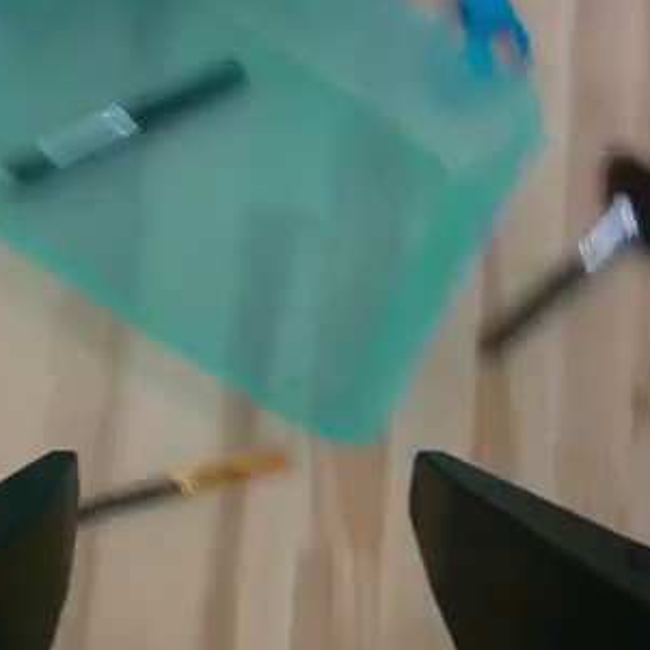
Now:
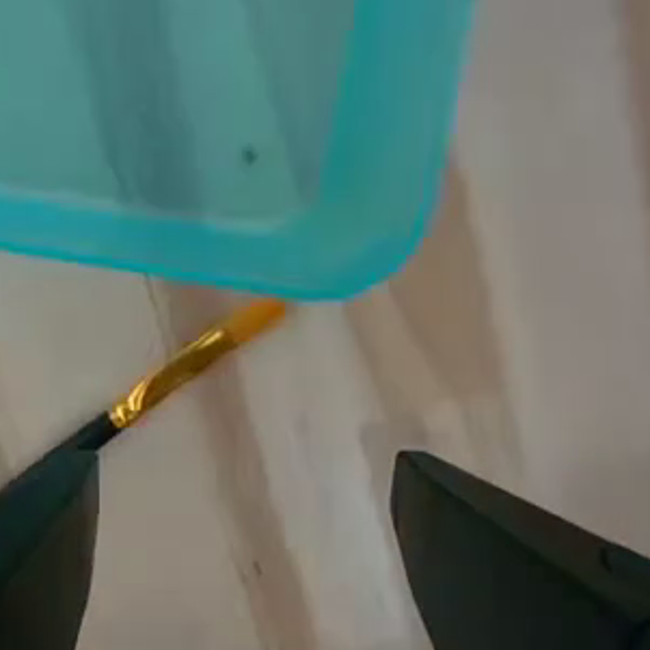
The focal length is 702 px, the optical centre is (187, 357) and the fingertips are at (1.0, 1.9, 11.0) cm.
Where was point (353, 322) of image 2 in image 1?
[314, 487]
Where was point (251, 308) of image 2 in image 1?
[265, 457]
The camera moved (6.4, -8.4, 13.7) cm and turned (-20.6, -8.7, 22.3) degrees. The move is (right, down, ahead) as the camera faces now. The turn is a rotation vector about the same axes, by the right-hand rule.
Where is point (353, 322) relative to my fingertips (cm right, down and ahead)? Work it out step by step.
Same point in image 1: (314, 487)
Lens distortion: small
With the camera's turn undone = (314, 487) rotated by (20.6, 8.7, -22.3) degrees = (421, 155)
Parallax in y = 155 - 322 = -167 px
Pixels from centre = 155 - 357 = -202 px
Depth = (focal length * move down - pixels from centre * move ahead) / parallax = (702 * (-8.4) - (-202) * 13.7) / (-167) = (-5896.8 - (-2767.4)) / (-167) = -3129.4 / (-167) = 18.7 cm
Right of the camera = (x - centre x) * depth / focal length = (353 - 187) * 18.7 / 702 = 4.4 cm
Down from the camera = (y - centre y) * depth / focal length = (322 - 357) * 18.7 / 702 = -0.9 cm
From the fingertips = (right, down, depth) - fingertips = (4.4, -0.9, 18.7) - (1.0, 1.9, 11.0) = (3.4, -2.8, 7.7) cm
Between the fingers? no
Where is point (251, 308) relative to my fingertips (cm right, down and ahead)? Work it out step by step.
Same point in image 1: (265, 457)
Lens distortion: small
With the camera's turn undone = (265, 457) rotated by (20.6, 8.7, -22.3) degrees = (361, 145)
Parallax in y = 145 - 308 = -163 px
Pixels from centre = 145 - 357 = -212 px
Depth = (focal length * move down - pixels from centre * move ahead) / parallax = (702 * (-8.4) - (-212) * 13.7) / (-163) = (-5896.8 - (-2904.4)) / (-163) = -2992.4 / (-163) = 18.4 cm
Right of the camera = (x - centre x) * depth / focal length = (251 - 187) * 18.4 / 702 = 1.7 cm
Down from the camera = (y - centre y) * depth / focal length = (308 - 357) * 18.4 / 702 = -1.3 cm
From the fingertips = (right, down, depth) - fingertips = (1.7, -1.3, 18.4) - (1.0, 1.9, 11.0) = (0.7, -3.2, 7.4) cm
Between the fingers? no
